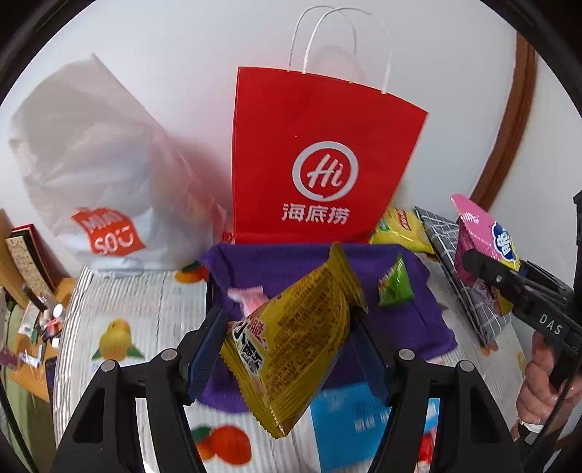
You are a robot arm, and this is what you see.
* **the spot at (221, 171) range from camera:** 0.35 metres
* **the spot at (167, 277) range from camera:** 0.30 metres
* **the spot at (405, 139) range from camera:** 0.23 metres
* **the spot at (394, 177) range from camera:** 0.27 metres
